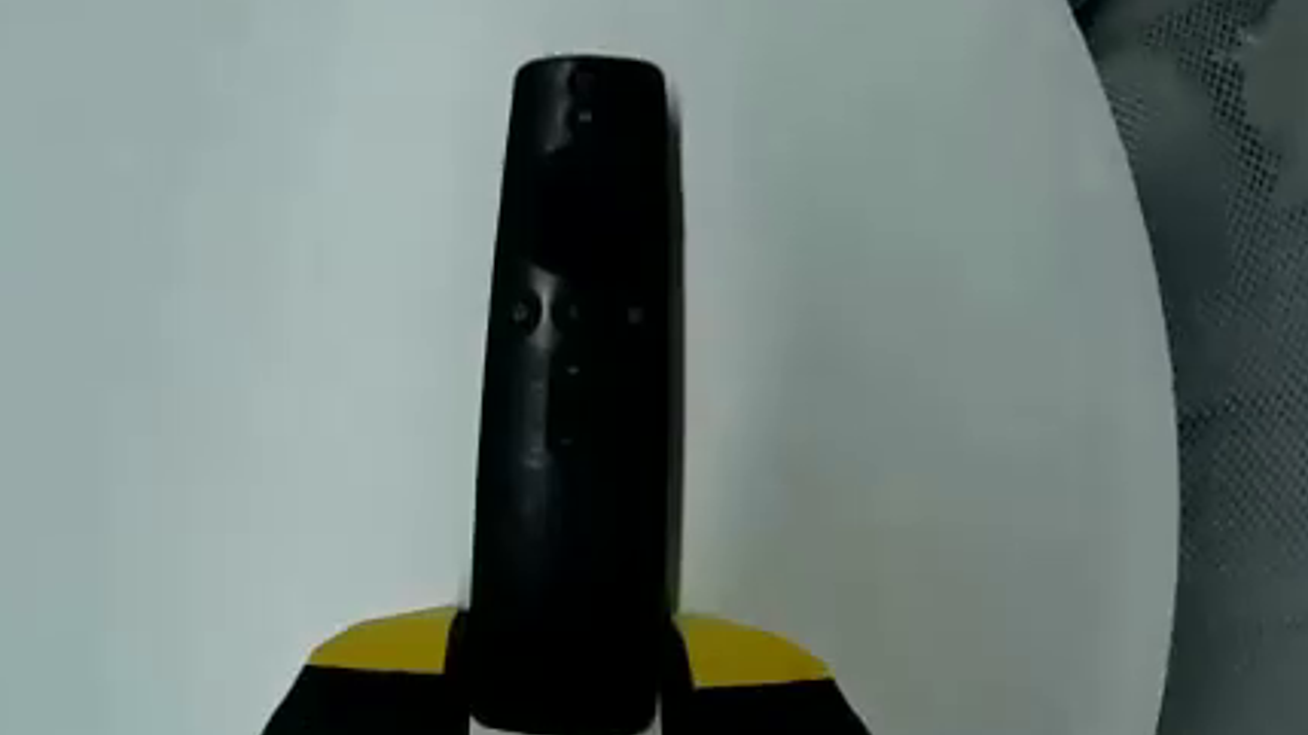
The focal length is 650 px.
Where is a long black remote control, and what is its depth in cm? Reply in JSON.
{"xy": [565, 635], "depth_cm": 11.5}
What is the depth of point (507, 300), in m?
0.135
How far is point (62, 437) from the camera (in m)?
0.141
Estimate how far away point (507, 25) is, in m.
0.177
